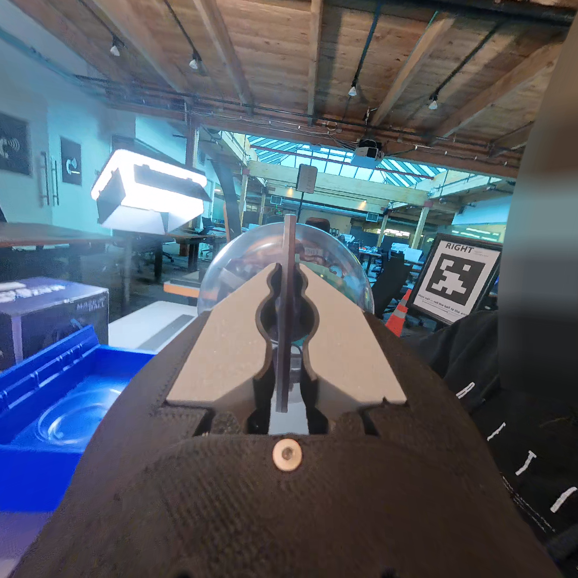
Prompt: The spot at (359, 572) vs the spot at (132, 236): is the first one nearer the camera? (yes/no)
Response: yes

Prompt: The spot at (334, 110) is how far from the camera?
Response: about 4.74 m

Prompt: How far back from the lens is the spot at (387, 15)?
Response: about 2.61 m

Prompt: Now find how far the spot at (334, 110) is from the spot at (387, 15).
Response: about 2.20 m

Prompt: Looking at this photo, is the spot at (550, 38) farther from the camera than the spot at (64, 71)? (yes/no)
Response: no

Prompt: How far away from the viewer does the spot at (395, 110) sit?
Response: about 4.34 m

